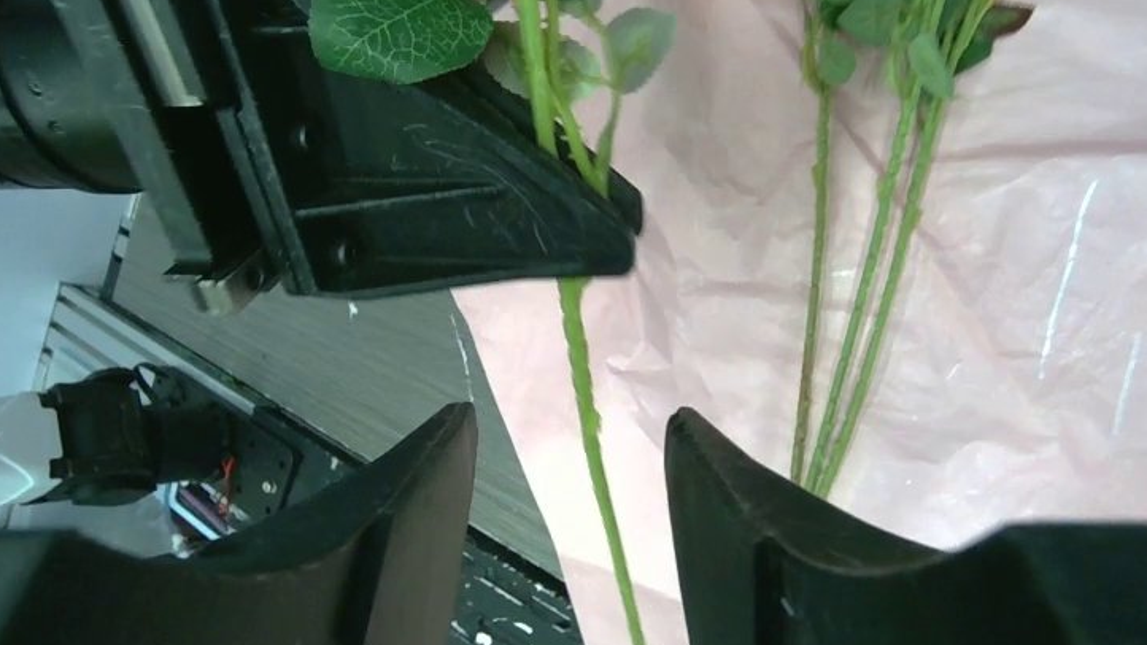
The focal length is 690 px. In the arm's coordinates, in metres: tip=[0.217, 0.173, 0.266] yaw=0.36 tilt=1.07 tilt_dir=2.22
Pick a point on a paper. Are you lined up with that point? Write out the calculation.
Paper: at (1066, 397)
Going straight down, the gripper lands at: (791, 418)
Gap right in the picture ~ 0.126 m
Gap up in the picture ~ 0.009 m
Picture right, in the arm's axes = (cos(yaw), sin(yaw)) = (cos(0.36), sin(0.36)) = (0.936, 0.352)
Picture up, in the arm's axes = (-sin(yaw), cos(yaw)) = (-0.352, 0.936)
Move = gap right * picture right + gap up * picture up = 0.126 * (0.936, 0.352) + 0.009 * (-0.352, 0.936) = (0.115, 0.053) m
New position = tip + move = (0.217, 0.173) + (0.115, 0.053) = (0.332, 0.226) m
Distance to move = sqrt(0.115**2 + 0.053**2) = 0.127 m
Lined up (within 0.02 m)? 0.127 >= 0.02, so no
